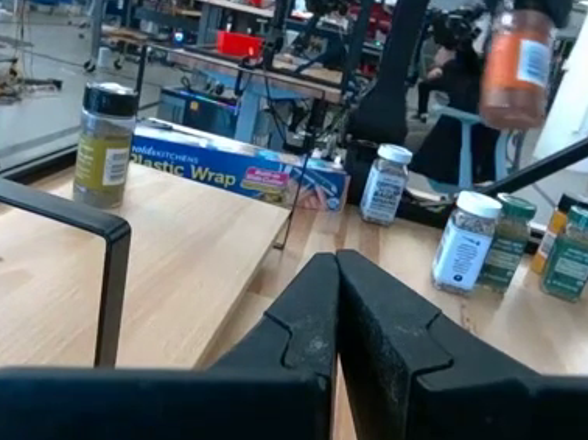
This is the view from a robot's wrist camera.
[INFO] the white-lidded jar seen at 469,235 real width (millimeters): 46
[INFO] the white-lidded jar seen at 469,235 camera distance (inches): 20.9
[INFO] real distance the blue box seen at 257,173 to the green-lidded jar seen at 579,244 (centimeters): 40.7
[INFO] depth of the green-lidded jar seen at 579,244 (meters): 0.599
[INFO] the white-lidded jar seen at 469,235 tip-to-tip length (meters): 0.112
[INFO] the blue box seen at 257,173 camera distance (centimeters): 68.0
